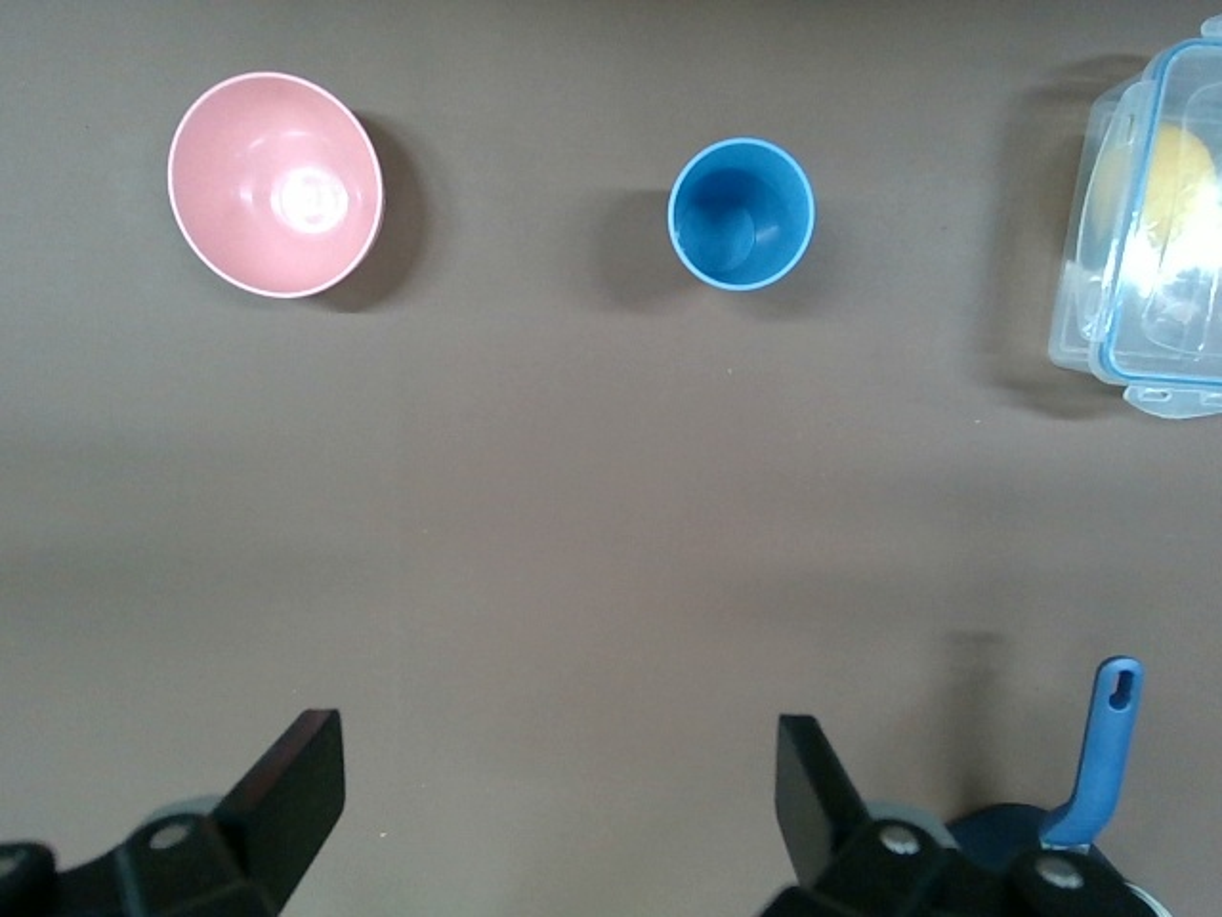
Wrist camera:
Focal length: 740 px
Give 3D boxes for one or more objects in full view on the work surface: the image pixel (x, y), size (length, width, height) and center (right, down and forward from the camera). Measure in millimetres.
pink bowl: [273, 182]; [133, 126, 49]; [-216, -178, 492] mm
blue cup: [741, 214]; [85, 73, 93]; [79, -153, 471] mm

